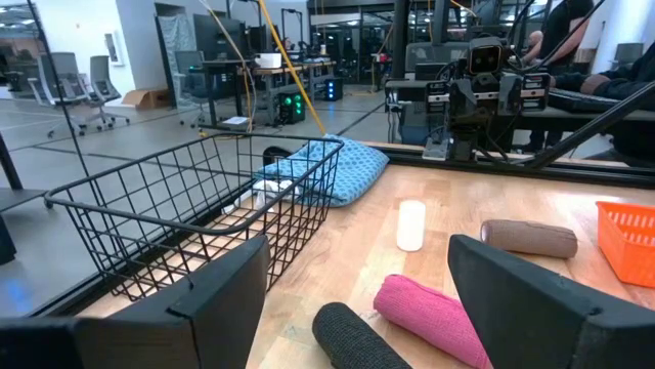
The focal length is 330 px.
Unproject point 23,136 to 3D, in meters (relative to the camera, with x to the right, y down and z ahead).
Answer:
(-3.688, -0.617, 3.940)

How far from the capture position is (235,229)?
245mm

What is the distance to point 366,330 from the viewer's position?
0.915 feet

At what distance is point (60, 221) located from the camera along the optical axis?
228.7 centimetres

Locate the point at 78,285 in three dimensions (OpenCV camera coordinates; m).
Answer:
(-0.273, 0.105, 0.356)

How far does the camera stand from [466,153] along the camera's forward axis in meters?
0.72

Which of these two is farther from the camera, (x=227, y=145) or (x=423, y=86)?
(x=227, y=145)

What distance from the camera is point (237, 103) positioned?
15.544 feet

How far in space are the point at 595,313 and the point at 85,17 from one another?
6418 millimetres

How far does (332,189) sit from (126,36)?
5878 millimetres

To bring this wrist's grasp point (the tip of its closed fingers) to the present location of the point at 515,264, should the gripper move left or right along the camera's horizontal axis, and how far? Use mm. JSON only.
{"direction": "right", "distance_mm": 35}

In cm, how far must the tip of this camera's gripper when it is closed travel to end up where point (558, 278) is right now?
5.5

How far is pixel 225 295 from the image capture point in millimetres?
71

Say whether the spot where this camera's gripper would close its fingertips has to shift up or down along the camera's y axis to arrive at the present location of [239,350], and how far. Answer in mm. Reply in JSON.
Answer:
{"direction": "down", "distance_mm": 20}

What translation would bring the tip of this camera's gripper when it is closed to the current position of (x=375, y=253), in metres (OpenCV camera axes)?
(0.049, 0.067, 0.331)

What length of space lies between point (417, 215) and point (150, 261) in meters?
0.34

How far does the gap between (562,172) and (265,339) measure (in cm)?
67.1

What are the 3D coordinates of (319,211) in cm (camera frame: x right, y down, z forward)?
(-1.7, 3.8, 54.8)

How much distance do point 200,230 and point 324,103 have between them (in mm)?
5492

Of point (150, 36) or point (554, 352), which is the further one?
point (150, 36)

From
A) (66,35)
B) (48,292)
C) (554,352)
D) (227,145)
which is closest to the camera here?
(554,352)

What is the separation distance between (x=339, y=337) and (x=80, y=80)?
558.2 cm

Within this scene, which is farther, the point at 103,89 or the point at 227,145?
the point at 103,89

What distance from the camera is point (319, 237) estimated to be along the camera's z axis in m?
0.48

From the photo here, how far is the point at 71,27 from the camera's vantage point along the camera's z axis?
4.73m

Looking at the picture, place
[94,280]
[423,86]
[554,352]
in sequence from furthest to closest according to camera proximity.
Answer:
[423,86] > [94,280] > [554,352]

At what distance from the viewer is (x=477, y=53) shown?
535mm
